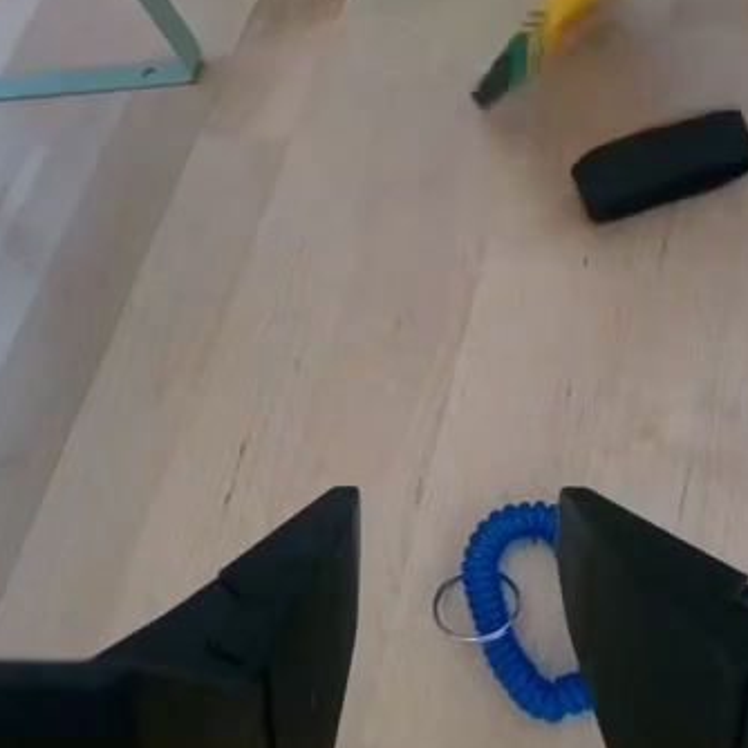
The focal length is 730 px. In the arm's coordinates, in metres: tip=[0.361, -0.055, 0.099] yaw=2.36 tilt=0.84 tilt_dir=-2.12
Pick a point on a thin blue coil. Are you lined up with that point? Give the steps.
Thin blue coil: pixel (549, 699)
Where the gripper would land if lowered vertically: (523, 627)
Error right in the image ≈ 0.006 m
Error up in the image ≈ -0.018 m
Image right, in the arm's axes = (cos(yaw), sin(yaw)) = (cos(2.36), sin(2.36)) = (-0.710, 0.704)
Image up, in the arm's axes = (-sin(yaw), cos(yaw)) = (-0.704, -0.710)
Move = error right × image right + error up × image up = 0.006 × (-0.710, 0.704) + (-0.018) × (-0.704, -0.710) = (0.008, 0.017) m
New position = tip + move = (0.361, -0.055) + (0.008, 0.017) = (0.369, -0.038) m
Distance to move = √(0.008² + 0.017²) = 0.019 m
Lined up (within 0.02 m)? 0.019 < 0.02, so yes
